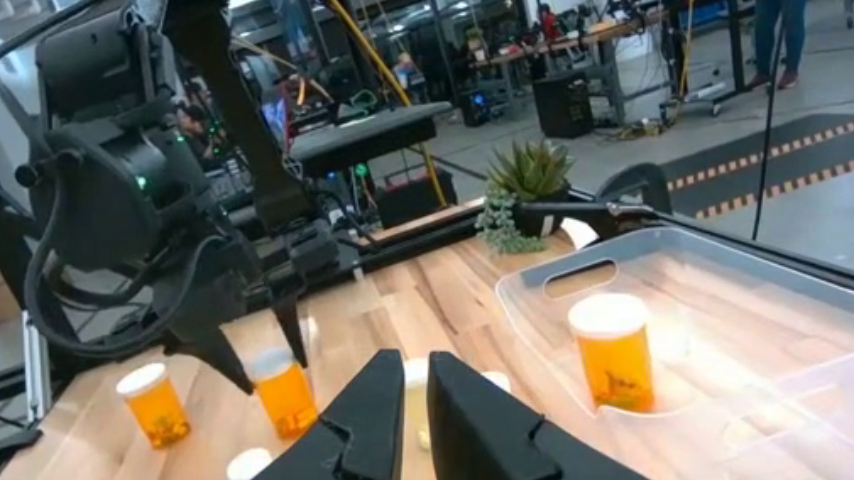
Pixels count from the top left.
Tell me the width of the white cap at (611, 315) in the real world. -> 49 mm
